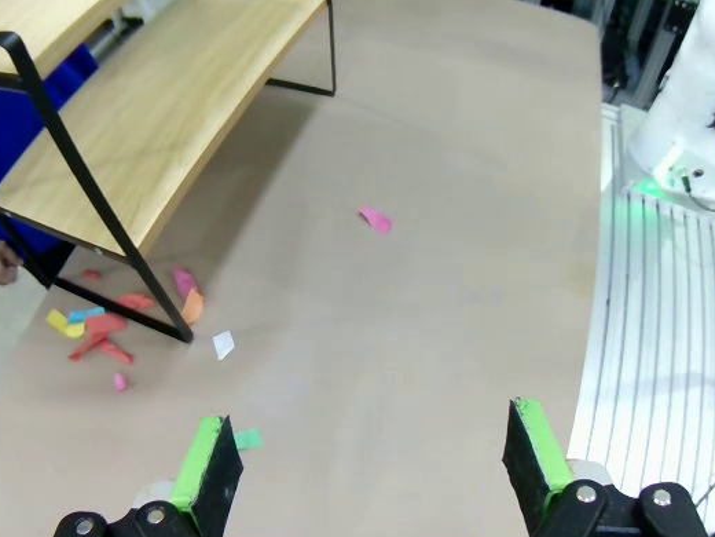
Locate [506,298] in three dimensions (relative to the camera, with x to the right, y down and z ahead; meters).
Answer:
(0.161, 0.032, 0.522)

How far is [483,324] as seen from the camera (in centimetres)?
50.7

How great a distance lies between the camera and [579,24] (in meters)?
0.836

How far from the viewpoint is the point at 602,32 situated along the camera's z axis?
173.8 centimetres

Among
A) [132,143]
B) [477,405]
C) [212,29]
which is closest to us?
[132,143]

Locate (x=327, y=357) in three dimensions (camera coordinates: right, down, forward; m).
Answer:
(-0.029, 0.088, 0.489)

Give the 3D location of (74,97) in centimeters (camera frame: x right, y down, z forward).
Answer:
(-30.6, -18.8, 46.2)

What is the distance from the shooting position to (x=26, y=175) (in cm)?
40.3

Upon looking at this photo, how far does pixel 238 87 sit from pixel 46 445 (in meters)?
0.419

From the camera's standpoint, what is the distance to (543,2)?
2.272 meters

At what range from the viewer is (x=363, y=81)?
0.706m

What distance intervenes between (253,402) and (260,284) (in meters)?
0.131

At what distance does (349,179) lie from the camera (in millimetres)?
606

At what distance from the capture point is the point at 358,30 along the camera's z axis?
78.0 centimetres

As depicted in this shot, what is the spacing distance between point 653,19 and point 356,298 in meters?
2.202

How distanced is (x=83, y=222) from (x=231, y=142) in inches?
11.96

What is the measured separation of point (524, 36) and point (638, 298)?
48.5 centimetres

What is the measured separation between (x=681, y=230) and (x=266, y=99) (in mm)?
719

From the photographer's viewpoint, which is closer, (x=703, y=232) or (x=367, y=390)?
(x=367, y=390)

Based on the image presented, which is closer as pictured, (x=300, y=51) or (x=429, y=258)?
(x=429, y=258)

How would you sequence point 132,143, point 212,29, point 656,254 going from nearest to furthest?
point 132,143
point 212,29
point 656,254

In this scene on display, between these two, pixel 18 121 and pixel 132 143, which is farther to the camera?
pixel 18 121

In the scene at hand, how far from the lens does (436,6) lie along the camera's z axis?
0.832 metres
